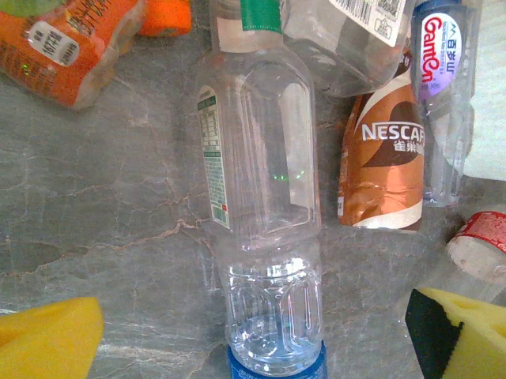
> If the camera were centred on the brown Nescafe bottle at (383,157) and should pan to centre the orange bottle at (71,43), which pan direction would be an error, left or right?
right
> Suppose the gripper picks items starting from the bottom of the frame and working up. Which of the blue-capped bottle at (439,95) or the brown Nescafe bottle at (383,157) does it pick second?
the blue-capped bottle
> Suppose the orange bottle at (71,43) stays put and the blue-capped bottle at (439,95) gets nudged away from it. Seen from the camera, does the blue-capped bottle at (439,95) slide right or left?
right
